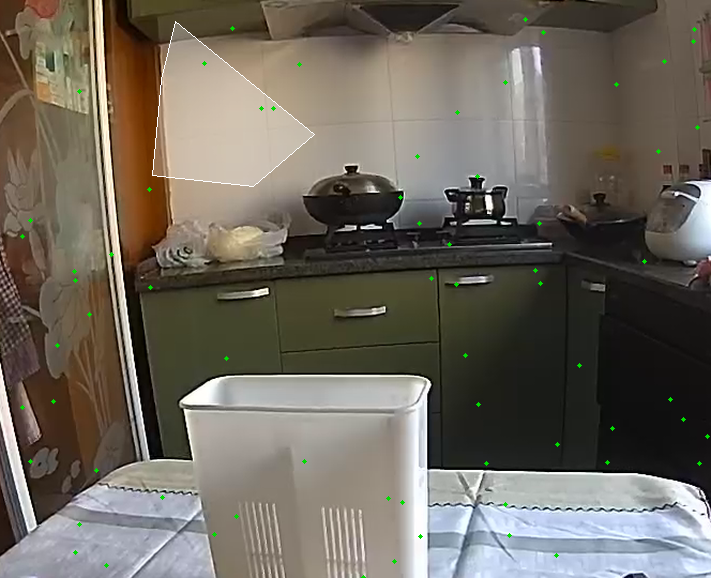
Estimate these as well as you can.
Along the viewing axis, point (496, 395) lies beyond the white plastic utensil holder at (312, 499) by 5.3 ft.
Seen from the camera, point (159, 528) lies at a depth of 1.8 ft.
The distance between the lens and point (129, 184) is 6.3 ft.
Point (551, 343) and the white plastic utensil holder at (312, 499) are 5.6 ft apart.
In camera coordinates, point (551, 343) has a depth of 6.4 ft.
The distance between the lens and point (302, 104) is 7.7 ft.
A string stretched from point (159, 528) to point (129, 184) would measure 5.2 ft.
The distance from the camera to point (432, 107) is 7.8 ft.
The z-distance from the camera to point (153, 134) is 7.4 ft.
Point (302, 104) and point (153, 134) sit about 1.8 ft from each other.
